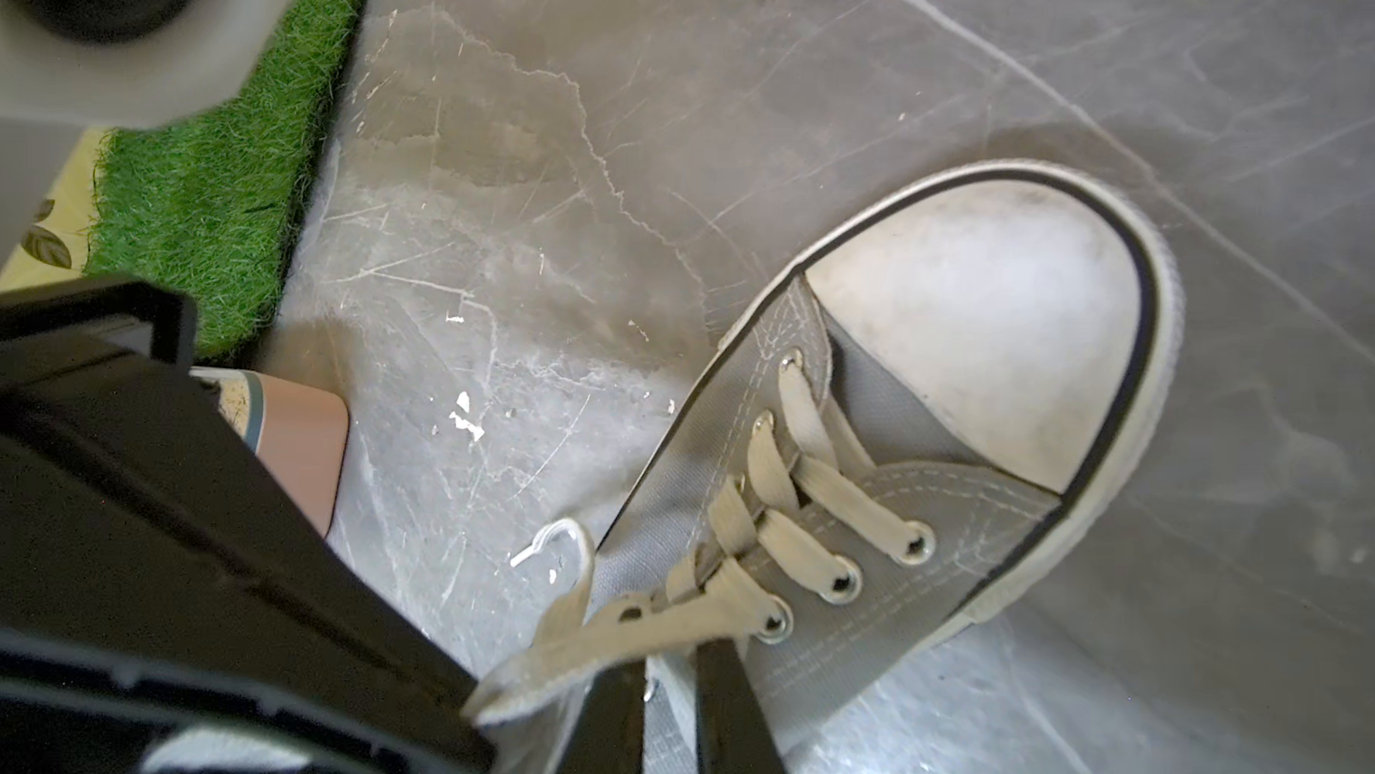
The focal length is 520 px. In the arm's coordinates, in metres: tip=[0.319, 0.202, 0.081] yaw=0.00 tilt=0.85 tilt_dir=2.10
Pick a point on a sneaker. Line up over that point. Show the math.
Sneaker: at (910, 434)
Where the gripper would land: (686, 623)
Gap right in the picture: about 0.041 m
Gap up in the picture: about 0.035 m
Picture right, in the arm's axes = (cos(yaw), sin(yaw)) = (cos(0.00), sin(0.00)) = (1.000, 0.000)
Picture up, in the arm's axes = (-sin(yaw), cos(yaw)) = (0.000, 1.000)
Move = gap right * picture right + gap up * picture up = 0.041 * (1.000, 0.000) + 0.035 * (0.000, 1.000) = (0.041, 0.035) m
Goal = tip + move = (0.319, 0.202) + (0.041, 0.035) = (0.360, 0.237) m
Length of the move = sqrt(0.041^2 + 0.035^2) = 0.054 m
Lined up before moving (within 0.02 m)? 0.054 >= 0.02, so no
